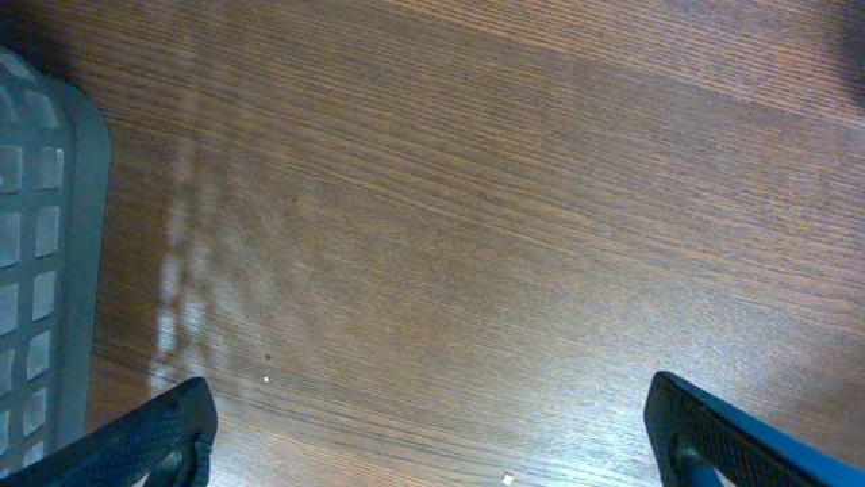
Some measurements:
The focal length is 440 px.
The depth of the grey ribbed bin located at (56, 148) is 8.9 inches.
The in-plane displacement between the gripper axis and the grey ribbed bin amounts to 7.7 inches left and 0.7 inches up.
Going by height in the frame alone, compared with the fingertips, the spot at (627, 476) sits lower.
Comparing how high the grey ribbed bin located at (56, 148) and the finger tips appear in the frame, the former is higher.
